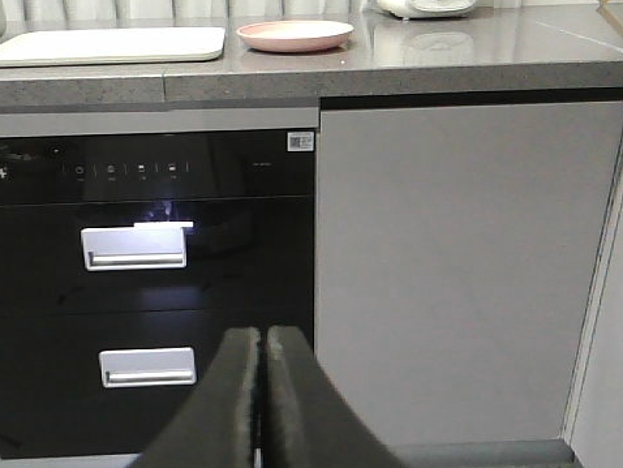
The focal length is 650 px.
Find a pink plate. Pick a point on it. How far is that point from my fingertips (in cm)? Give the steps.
Where the fingertips would meet: at (265, 377), depth ≈ 12.0 cm
Pink plate: at (321, 39), depth ≈ 102.6 cm
Ahead = object depth - fingertip depth = 102.6 - 12.0 = 90.6 cm
Right of the fingertips ≈ 8.9 cm
Down from the fingertips ≈ -30.9 cm
Distance = sqrt(ahead^2 + right^2 + down^2) = sqrt(90.6^2 + 8.9^2 + (-30.9)^2) = 96.1 cm
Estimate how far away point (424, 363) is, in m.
1.164
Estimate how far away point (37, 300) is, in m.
1.108
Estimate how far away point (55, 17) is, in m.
1.538
